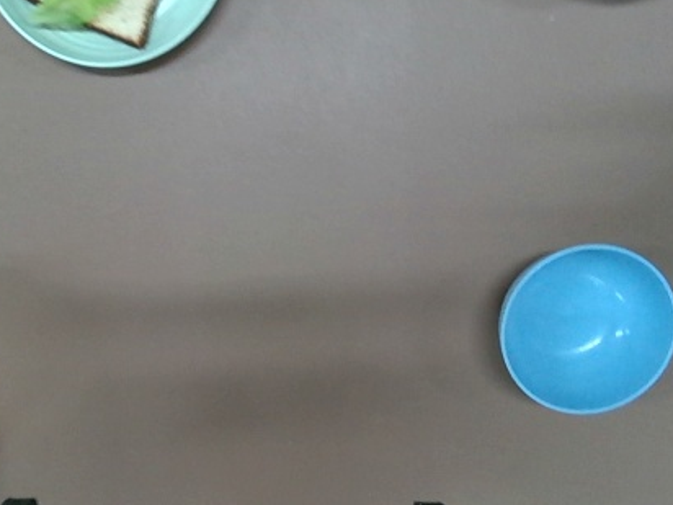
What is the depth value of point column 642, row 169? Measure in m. roughly 0.540 m
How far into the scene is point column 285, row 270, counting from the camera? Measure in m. roughly 0.536 m
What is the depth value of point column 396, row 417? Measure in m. roughly 0.564 m
